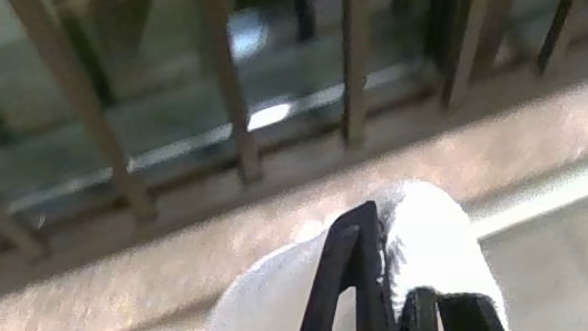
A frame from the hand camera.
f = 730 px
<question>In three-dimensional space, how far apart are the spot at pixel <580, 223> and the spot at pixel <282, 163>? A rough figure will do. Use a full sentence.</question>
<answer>The straight-line distance between the spot at pixel <580, 223> and the spot at pixel <282, 163> is 51 centimeters.</answer>
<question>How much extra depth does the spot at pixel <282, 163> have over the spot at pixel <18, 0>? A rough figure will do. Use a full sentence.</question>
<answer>The spot at pixel <282, 163> sits deeper in the scene than the spot at pixel <18, 0>, by 29 centimeters.</answer>
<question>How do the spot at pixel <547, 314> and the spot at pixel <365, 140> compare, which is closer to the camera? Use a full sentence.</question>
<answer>Comparing the spot at pixel <547, 314> and the spot at pixel <365, 140>, the smaller distance from the camera belongs to the spot at pixel <365, 140>.</answer>
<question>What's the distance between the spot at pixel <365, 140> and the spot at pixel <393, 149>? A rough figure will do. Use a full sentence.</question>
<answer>A straight line from the spot at pixel <365, 140> to the spot at pixel <393, 149> would be 4 centimeters long.</answer>
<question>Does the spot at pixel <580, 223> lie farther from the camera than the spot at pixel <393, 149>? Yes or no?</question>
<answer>yes</answer>
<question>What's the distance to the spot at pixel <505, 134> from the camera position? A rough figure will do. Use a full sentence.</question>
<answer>The spot at pixel <505, 134> sits 92 centimeters from the camera.</answer>
